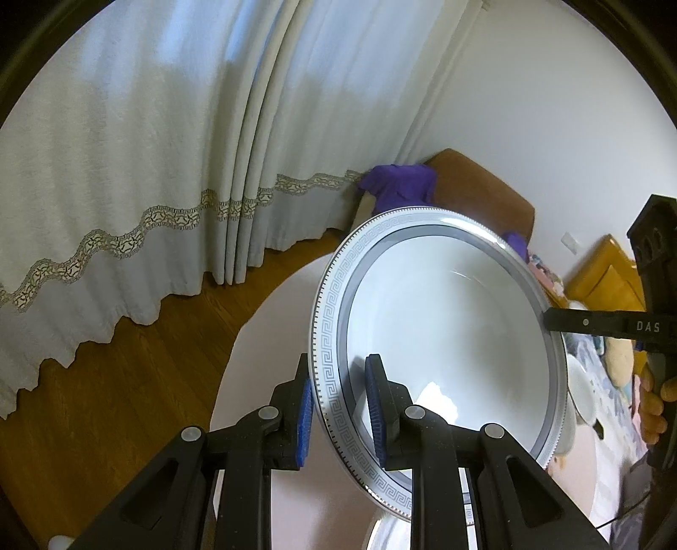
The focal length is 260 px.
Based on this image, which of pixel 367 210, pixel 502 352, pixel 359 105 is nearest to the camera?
pixel 502 352

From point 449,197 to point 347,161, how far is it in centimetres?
68.4

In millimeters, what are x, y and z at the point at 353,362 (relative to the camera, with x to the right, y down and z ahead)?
(8, 36, 133)

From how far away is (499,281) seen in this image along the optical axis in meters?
0.202

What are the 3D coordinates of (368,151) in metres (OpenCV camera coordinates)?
(0.142, -0.652, 1.132)

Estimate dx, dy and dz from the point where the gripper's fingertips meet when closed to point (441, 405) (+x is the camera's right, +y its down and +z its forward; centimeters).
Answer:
(6.5, 3.8, 2.1)

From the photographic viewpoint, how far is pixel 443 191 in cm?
141.8

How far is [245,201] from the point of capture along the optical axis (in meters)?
0.795

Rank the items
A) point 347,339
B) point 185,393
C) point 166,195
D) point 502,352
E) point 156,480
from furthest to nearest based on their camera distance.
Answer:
point 185,393 → point 166,195 → point 502,352 → point 347,339 → point 156,480

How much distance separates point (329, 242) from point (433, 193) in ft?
2.239

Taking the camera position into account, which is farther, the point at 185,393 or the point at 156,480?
the point at 185,393

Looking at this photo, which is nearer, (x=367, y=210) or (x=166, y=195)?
(x=166, y=195)

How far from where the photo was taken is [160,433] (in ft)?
1.926

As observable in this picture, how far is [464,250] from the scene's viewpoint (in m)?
0.196

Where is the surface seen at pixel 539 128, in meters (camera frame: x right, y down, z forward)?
(1.145, -0.927, 0.991)

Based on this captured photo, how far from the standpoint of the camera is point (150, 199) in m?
0.539

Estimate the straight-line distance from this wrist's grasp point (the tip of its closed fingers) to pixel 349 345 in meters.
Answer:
0.011

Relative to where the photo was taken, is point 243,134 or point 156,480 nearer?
point 156,480

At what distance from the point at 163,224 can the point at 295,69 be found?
1.844 ft

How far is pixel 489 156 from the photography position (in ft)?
4.160

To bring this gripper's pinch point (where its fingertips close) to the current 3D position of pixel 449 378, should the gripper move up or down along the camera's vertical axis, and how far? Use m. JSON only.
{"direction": "down", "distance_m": 0.024}

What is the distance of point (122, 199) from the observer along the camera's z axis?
1.528 ft

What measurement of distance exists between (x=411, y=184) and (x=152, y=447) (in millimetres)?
1546

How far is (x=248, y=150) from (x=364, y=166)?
2.269 ft

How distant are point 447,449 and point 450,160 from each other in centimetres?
166.8

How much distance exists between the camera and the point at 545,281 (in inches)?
45.72

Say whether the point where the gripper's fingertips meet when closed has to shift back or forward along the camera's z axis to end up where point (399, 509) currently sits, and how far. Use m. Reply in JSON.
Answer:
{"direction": "back", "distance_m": 0.044}
